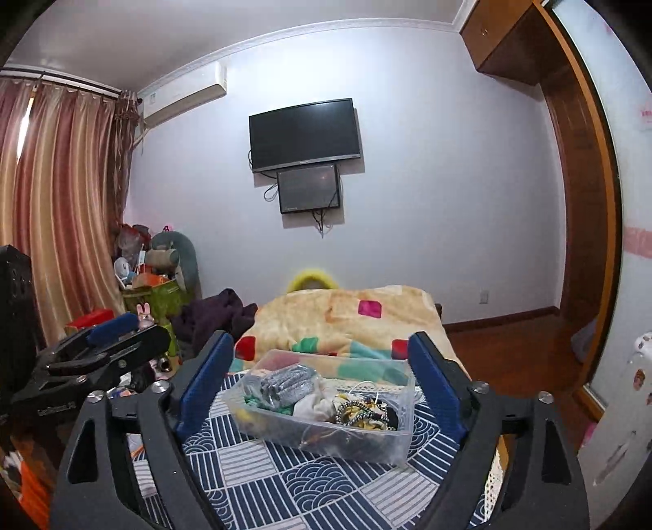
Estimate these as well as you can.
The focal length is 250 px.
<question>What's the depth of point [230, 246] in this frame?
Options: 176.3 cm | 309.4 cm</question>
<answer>176.3 cm</answer>
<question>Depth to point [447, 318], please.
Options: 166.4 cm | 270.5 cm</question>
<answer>166.4 cm</answer>
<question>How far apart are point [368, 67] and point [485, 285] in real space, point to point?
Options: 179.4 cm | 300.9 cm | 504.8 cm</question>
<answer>179.4 cm</answer>
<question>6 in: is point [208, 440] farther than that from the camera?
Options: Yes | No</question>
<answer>Yes</answer>
